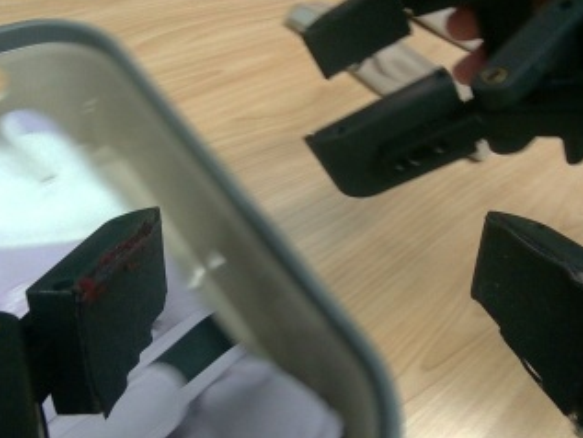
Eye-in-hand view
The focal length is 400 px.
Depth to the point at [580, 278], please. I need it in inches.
Close to 2.6 inches.
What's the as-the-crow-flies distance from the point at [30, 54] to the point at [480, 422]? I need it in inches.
Around 12.7 inches.
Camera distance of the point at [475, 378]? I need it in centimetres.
The camera is 24.2 centimetres from the point at [475, 378].
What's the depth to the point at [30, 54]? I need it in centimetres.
Close to 21.0 centimetres.
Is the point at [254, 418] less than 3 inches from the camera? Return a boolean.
False
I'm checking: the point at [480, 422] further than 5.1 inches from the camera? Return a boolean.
True
